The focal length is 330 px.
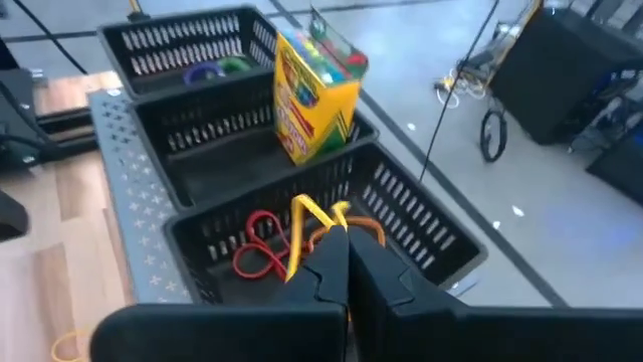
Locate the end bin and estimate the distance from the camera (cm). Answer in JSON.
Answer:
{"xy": [422, 236], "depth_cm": 22.9}

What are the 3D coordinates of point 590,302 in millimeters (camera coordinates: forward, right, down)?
(1366, 1150, 500)

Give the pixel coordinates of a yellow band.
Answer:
[300, 217]

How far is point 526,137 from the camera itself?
6.683 ft

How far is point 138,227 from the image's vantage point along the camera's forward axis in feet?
0.759

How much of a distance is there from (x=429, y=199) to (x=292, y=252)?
0.098 metres

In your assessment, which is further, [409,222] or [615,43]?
[615,43]

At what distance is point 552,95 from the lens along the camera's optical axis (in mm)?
1837

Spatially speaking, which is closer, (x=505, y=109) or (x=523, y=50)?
(x=523, y=50)

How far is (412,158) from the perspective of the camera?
1.764 metres

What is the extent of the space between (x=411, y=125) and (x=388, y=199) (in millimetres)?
1805

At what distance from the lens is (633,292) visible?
4.684ft

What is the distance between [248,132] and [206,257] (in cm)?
13.9

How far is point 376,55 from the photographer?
2411mm

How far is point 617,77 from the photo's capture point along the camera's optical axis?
1670mm

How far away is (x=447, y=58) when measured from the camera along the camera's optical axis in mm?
2548

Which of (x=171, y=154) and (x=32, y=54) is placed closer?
(x=171, y=154)

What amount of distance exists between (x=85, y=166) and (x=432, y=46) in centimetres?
275.9

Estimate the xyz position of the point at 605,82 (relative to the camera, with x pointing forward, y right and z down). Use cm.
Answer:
(167.8, 149.0, -52.5)
